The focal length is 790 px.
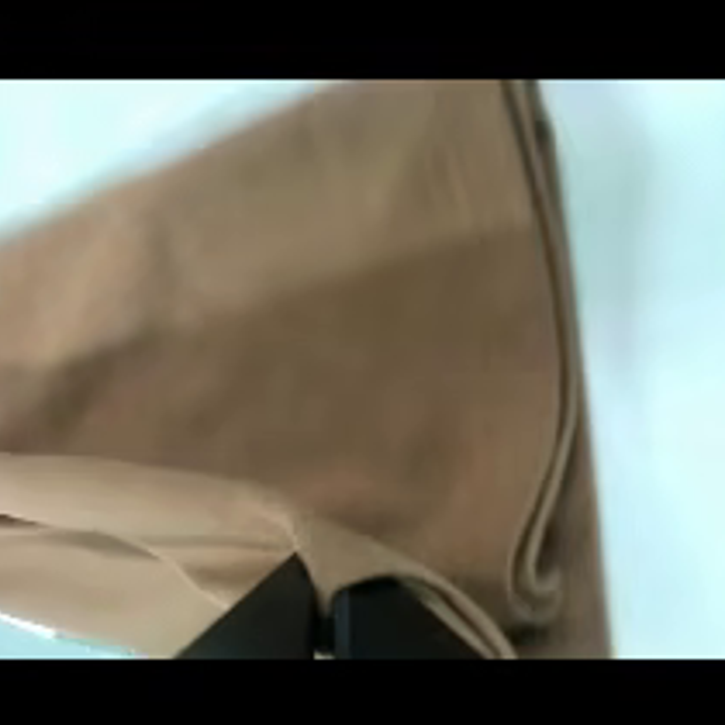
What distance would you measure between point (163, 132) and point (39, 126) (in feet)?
0.261

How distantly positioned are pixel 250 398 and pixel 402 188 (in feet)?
0.260

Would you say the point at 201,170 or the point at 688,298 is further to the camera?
the point at 201,170

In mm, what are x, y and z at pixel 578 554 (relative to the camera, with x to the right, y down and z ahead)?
(56, 50, 206)

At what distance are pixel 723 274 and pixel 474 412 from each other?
69 millimetres

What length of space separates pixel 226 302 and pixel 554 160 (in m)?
0.110

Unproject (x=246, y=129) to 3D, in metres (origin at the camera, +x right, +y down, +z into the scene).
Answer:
(-0.036, -0.073, 0.250)

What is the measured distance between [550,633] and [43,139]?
0.877 ft

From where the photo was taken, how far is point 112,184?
292 mm

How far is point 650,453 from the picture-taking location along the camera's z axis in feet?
0.631

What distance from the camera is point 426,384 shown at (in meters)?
0.221

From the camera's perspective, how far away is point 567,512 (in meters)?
0.206

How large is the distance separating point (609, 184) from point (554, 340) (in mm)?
39

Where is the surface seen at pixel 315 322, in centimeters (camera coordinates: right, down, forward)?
(-1.4, -1.2, 23.6)

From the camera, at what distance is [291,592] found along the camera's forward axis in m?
0.156

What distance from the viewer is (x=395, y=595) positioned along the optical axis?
0.156 metres

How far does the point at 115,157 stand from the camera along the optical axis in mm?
294

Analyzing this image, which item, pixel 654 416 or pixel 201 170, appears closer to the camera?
pixel 654 416

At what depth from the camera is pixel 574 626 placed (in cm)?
20.7

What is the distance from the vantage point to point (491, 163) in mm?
207

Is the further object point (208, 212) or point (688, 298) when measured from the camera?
point (208, 212)
